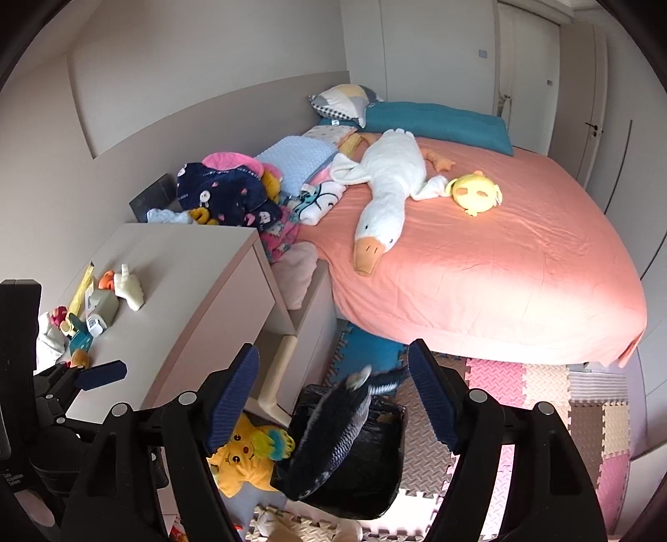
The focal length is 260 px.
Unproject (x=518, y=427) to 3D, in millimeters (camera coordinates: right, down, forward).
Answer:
(65, 51, 60)

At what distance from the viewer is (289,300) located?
0.683 metres

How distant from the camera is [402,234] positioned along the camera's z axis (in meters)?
0.785

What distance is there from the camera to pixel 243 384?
0.095m

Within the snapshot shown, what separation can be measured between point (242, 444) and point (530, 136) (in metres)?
4.722

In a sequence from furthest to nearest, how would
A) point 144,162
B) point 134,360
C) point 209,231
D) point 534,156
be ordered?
point 534,156, point 144,162, point 209,231, point 134,360

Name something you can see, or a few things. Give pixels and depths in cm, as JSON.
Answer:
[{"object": "yellow star plush", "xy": [239, 459], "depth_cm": 66.8}, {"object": "pink bed", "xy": [500, 271], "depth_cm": 67.0}, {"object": "beige cabinet", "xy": [174, 266], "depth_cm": 36.3}, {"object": "black bag", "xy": [375, 492], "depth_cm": 59.7}]

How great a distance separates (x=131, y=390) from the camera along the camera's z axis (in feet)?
0.715

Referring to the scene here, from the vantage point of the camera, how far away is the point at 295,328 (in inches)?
25.60

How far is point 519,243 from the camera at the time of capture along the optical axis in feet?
2.394

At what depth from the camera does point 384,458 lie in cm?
70.2

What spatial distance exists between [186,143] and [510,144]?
193.3cm

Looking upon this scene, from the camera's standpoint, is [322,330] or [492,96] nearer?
[322,330]

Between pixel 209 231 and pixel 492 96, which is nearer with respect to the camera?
pixel 209 231

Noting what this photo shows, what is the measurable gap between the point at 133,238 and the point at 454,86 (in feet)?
9.709

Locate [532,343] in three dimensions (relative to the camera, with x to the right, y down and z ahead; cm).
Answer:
(75.1, 23.8, 72.9)

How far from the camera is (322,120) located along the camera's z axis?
1.605 m

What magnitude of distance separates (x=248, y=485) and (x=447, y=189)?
1.405 m
